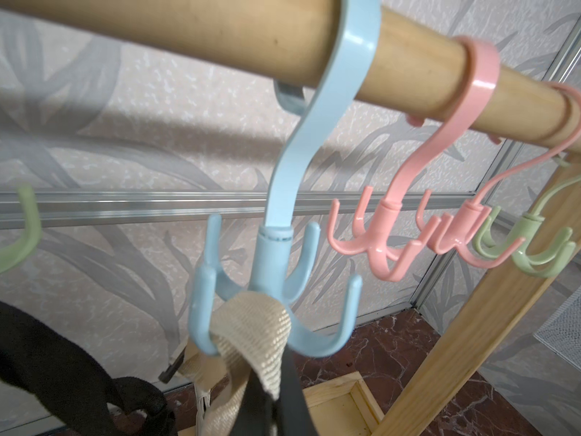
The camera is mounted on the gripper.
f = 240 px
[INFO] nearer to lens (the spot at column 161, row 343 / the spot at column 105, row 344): spot at column 105, row 344
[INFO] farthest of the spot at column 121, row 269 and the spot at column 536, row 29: spot at column 536, row 29
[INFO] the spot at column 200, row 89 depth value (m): 0.287
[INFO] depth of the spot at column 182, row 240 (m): 0.371
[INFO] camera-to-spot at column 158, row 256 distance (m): 0.363
